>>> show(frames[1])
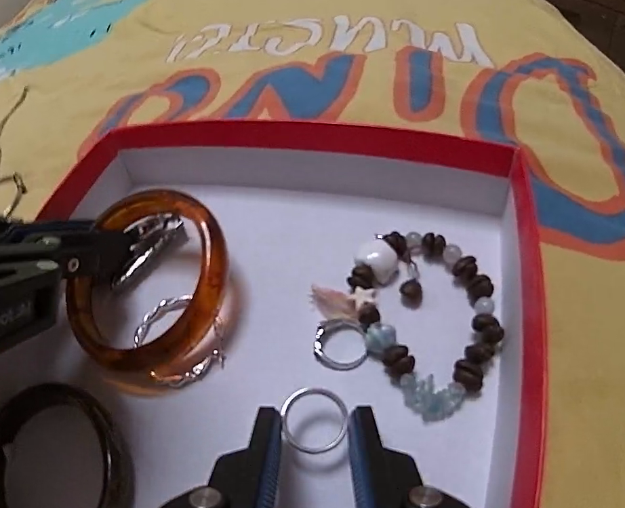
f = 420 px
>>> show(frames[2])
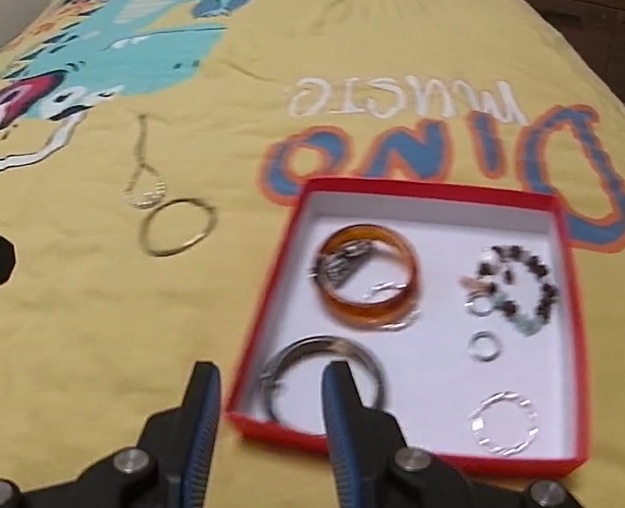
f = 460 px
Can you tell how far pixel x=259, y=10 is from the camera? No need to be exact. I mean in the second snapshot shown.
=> Roughly 77 centimetres
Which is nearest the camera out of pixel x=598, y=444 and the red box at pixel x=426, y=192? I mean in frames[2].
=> Pixel x=598, y=444
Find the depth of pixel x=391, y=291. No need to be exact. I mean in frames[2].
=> Roughly 32 centimetres
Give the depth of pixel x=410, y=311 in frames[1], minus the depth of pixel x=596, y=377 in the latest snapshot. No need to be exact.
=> -10 centimetres
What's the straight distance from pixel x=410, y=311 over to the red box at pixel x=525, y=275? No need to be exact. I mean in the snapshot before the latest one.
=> Roughly 4 centimetres
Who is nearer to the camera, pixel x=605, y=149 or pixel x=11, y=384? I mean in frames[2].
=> Pixel x=11, y=384
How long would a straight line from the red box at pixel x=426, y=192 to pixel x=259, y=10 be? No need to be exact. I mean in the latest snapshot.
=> Roughly 62 centimetres
